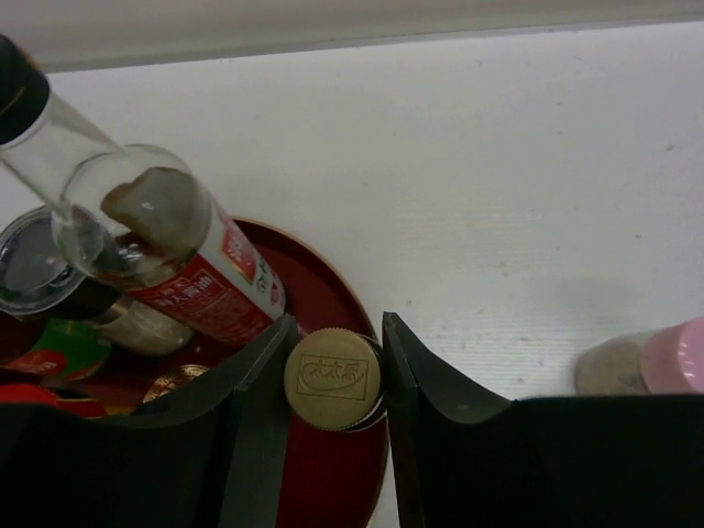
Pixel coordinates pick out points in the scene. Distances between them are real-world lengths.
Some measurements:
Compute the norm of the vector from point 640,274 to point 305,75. 342 mm.
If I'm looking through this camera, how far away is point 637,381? 228 mm.
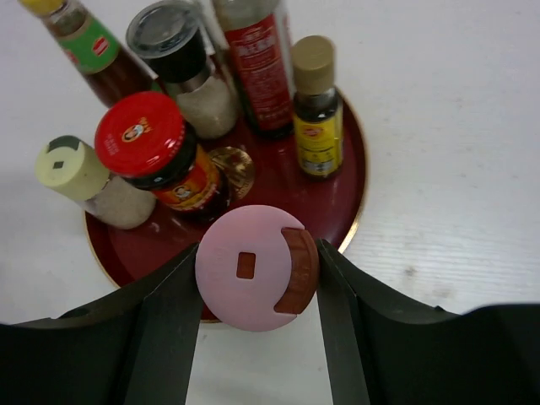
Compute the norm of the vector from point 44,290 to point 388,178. 382 mm.
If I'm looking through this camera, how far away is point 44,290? 355 mm.
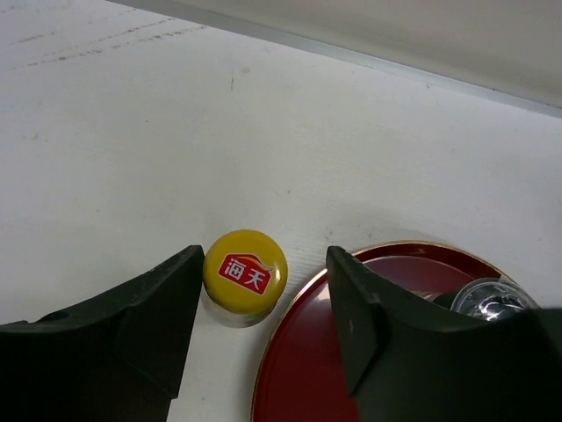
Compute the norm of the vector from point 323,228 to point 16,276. 278 mm.
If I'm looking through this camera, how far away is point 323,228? 338 mm.
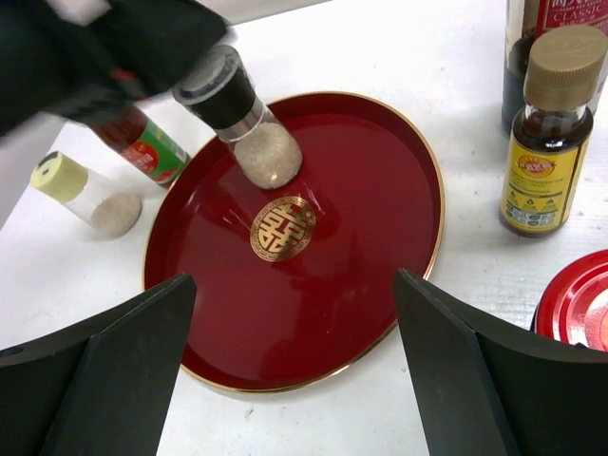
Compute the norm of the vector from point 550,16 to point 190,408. 377 mm.
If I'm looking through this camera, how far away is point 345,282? 309 mm.
